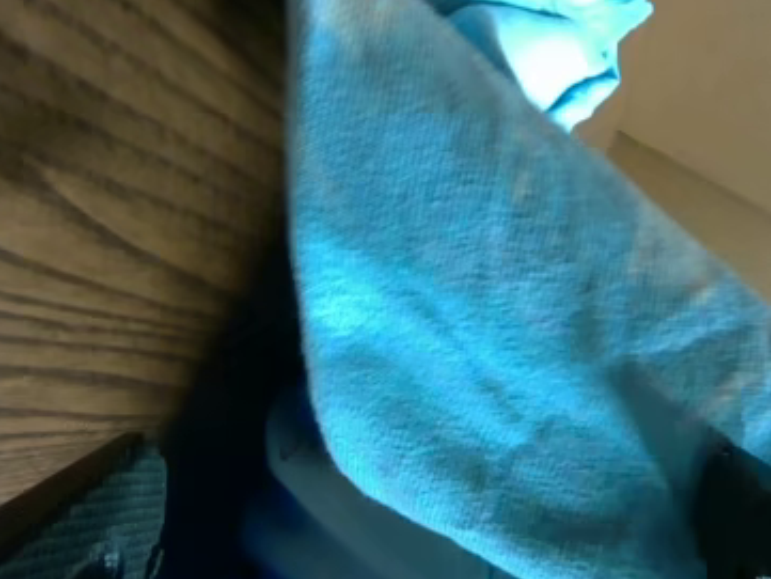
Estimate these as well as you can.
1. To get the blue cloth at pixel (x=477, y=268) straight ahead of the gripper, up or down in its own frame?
In gripper coordinates, the vertical direction toward the blue cloth at pixel (x=477, y=268) is up.
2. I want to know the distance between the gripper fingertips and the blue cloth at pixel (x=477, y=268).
Around 2.9 centimeters to the blue cloth at pixel (x=477, y=268).
